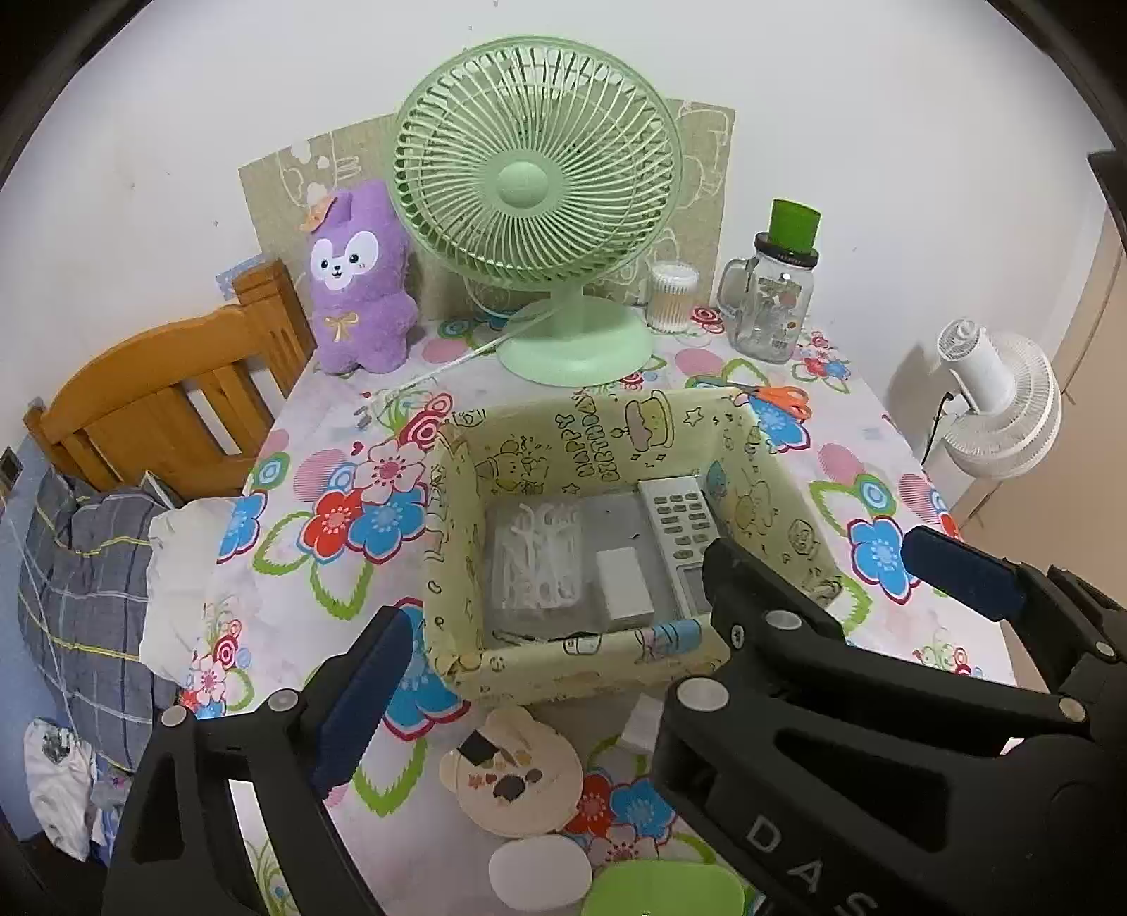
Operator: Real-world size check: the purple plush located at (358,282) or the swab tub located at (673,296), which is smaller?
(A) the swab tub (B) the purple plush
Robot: (A) the swab tub
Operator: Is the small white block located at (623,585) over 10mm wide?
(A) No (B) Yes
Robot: (B) Yes
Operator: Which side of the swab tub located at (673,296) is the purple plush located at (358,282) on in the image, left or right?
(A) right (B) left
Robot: (B) left
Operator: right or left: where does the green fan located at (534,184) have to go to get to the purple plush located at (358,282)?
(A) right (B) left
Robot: (B) left
